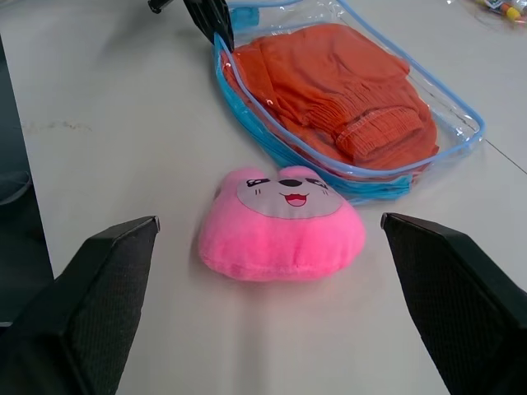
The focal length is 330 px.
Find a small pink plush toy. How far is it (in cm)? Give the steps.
Position in the image: (286, 226)
Endpoints: (204, 225), (361, 222)
Apparent span = sqrt((361 - 204)^2 + (225 - 222)^2) = 157 px
Physical span: about 8.8 cm
Depth = focal length * physical span / apparent span = 330 * 8.8 / 157 = 18.5 cm
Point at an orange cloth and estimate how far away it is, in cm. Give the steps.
Position in the image: (338, 90)
Endpoints: (255, 40), (436, 152)
Apparent span = sqrt((436 - 255)^2 + (152 - 40)^2) = 213 px
Physical span: about 19.6 cm
Depth = focal length * physical span / apparent span = 330 * 19.6 / 213 = 30.4 cm
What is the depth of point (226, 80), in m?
0.277
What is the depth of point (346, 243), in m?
0.173
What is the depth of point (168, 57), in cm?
32.2
